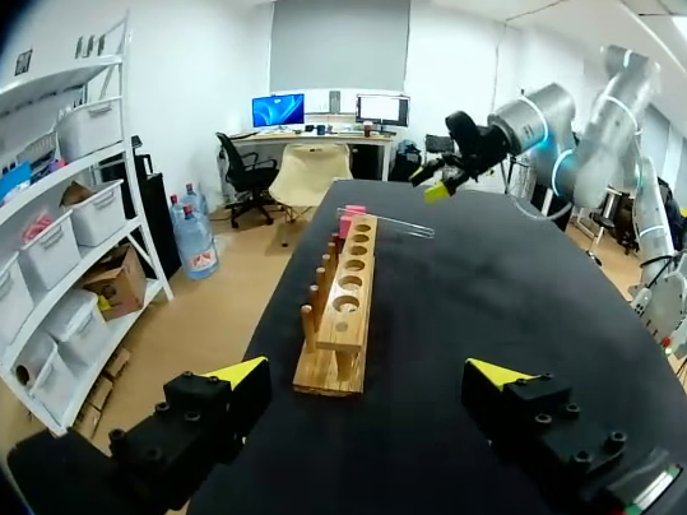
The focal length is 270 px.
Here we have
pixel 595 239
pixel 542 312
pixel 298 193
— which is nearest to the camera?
pixel 542 312

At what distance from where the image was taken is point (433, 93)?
243.9 centimetres

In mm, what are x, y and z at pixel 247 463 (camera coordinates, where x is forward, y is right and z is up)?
(170, -87, -175)

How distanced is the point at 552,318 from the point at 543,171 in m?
0.284

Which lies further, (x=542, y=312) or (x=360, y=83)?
(x=360, y=83)

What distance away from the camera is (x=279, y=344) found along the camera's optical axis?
11.57 inches

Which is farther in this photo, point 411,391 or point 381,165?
point 381,165

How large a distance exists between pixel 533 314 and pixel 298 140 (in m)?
2.366

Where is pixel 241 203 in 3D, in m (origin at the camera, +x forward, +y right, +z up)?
(2.543, -1.034, 0.546)

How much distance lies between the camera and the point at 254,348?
0.946ft

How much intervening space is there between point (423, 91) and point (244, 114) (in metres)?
2.079

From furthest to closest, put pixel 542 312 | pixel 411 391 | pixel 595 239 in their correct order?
pixel 595 239 > pixel 542 312 > pixel 411 391

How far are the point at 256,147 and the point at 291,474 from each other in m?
2.879

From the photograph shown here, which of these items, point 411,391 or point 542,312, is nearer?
point 411,391

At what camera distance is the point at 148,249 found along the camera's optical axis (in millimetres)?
1250

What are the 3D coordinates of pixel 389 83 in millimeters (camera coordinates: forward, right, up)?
(2461, 460, 1908)

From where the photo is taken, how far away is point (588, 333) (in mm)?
270

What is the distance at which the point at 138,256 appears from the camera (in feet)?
4.208

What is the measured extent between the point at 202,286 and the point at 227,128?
6.234 ft

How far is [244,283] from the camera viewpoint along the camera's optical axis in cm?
161.7

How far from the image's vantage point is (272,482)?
0.157 m

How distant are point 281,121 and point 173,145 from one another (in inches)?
47.44

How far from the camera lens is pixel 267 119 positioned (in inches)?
102.92
